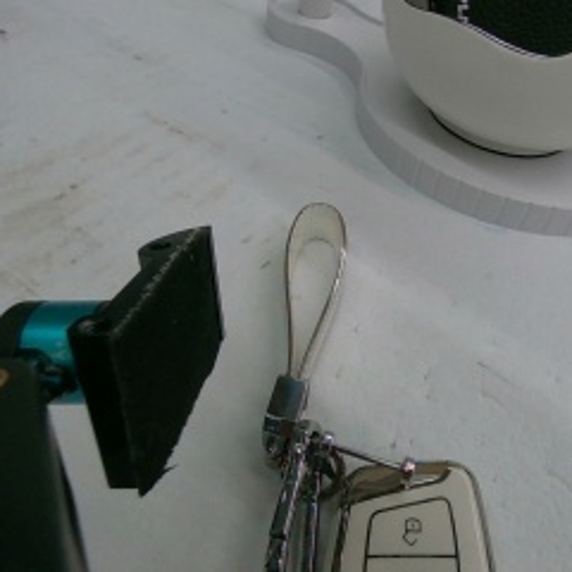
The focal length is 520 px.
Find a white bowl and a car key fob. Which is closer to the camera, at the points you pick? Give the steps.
White bowl: pixel (530, 103), depth ≈ 19.3 cm
Car key fob: pixel (411, 523), depth ≈ 11.7 cm
Comparison: 11.7 < 19.3
Closer: car key fob
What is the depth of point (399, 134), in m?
0.233
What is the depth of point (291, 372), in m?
0.157
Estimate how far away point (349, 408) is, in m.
0.153
